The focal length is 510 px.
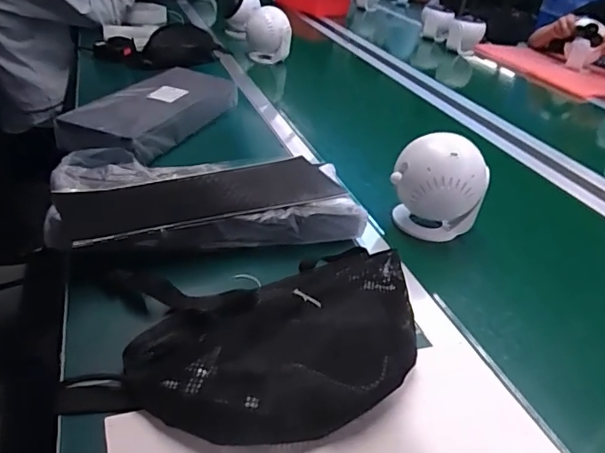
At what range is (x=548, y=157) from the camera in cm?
99.7

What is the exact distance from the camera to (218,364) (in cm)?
40.0

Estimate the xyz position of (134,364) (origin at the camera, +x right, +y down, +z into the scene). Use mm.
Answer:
(-141, 116, 417)

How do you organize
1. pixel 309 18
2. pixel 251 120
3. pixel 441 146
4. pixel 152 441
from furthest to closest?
pixel 309 18
pixel 251 120
pixel 441 146
pixel 152 441

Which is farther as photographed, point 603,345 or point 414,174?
point 603,345

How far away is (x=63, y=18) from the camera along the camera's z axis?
1.349 metres

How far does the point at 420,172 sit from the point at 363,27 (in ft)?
6.528

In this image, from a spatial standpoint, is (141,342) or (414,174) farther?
(414,174)

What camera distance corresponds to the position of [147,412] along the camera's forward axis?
39.4cm

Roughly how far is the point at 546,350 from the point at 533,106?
1259 mm

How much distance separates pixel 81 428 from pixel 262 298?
0.178 metres

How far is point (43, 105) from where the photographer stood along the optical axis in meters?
1.460

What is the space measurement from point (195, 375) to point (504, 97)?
186.1 cm

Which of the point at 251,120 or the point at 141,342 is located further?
the point at 251,120

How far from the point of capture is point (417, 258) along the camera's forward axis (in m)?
0.718

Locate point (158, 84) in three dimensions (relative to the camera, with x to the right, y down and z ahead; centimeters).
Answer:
(-26.5, -26.1, 91.7)

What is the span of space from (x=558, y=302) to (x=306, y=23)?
1.517 m

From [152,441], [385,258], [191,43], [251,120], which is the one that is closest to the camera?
[152,441]

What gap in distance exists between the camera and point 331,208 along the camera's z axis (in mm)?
625

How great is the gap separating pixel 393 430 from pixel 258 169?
40.1 centimetres

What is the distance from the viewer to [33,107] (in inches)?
57.44

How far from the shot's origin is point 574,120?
1826 millimetres

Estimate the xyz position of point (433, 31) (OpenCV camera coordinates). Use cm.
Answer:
(49.2, -73.4, 193.0)
